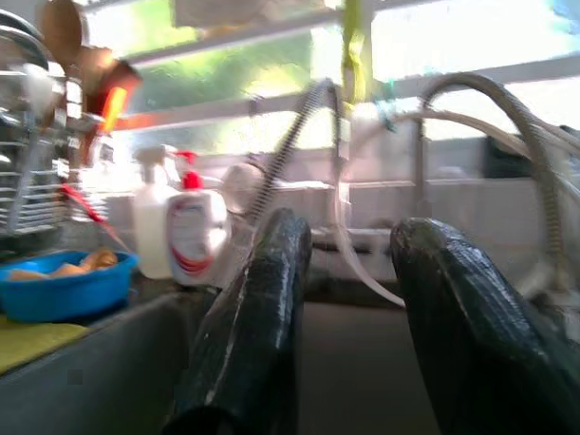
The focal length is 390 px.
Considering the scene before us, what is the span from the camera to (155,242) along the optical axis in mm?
556

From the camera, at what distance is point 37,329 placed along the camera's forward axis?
406mm

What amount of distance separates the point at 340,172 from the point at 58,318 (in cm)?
36.9

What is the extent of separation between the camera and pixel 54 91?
0.569 m

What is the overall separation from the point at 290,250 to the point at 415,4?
0.507 meters

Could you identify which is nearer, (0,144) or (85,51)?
(0,144)

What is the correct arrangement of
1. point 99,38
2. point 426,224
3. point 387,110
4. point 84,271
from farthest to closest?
point 99,38, point 84,271, point 387,110, point 426,224

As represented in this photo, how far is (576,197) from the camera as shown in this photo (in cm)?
32.4

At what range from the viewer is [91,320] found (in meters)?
0.442

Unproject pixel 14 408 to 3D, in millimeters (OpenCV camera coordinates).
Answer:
(-249, 173, 349)

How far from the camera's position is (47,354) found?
378 millimetres

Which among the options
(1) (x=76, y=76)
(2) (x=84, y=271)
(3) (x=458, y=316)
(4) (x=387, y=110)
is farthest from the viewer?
(1) (x=76, y=76)

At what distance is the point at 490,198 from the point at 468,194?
23 millimetres

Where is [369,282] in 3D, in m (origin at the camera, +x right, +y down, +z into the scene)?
(0.084, 0.068, 0.399)

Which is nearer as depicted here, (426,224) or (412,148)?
(426,224)

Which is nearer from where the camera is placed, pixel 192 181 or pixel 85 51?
pixel 192 181

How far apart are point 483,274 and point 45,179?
25.73 inches

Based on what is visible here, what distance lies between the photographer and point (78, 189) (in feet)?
2.065

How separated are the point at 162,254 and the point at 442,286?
52.8cm

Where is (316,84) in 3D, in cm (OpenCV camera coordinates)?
(2.9, -14.5, 40.9)

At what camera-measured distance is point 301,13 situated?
21.55 inches

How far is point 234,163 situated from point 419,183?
262mm

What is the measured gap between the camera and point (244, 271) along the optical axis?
69 millimetres
